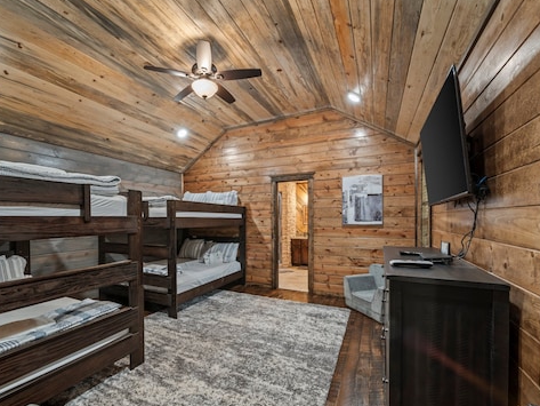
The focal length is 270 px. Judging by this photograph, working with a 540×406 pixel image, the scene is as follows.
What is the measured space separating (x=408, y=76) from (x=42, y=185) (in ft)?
9.14

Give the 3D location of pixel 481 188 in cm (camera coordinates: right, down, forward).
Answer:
(113, -7, 164)

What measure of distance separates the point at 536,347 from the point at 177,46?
3.14m

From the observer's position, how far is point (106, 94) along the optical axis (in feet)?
10.0

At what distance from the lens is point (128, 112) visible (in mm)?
3463

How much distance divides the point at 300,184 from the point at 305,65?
5499 millimetres

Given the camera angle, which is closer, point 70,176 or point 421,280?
point 421,280

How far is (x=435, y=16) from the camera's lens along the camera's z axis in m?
1.72

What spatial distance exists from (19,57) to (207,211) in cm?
252

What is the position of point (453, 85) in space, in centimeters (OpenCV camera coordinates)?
(97, -63, 165)

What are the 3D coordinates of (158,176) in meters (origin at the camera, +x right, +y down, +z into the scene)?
(-2.07, -0.47, 4.84)

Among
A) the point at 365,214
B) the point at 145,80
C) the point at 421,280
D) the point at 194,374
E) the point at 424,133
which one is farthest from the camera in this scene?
the point at 365,214

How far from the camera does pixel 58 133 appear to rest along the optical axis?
310 cm

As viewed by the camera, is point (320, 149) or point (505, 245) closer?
point (505, 245)

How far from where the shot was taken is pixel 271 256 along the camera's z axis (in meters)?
4.81

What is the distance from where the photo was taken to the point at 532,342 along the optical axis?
3.78 ft

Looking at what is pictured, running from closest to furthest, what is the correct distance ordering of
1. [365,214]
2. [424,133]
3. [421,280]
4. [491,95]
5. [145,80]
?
[421,280] < [491,95] < [424,133] < [145,80] < [365,214]

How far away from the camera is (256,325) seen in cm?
305

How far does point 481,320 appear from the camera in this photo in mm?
1234

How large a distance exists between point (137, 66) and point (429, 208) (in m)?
3.56

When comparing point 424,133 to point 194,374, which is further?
point 424,133

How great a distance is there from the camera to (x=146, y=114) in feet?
12.0

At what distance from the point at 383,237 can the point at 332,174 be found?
3.89 ft
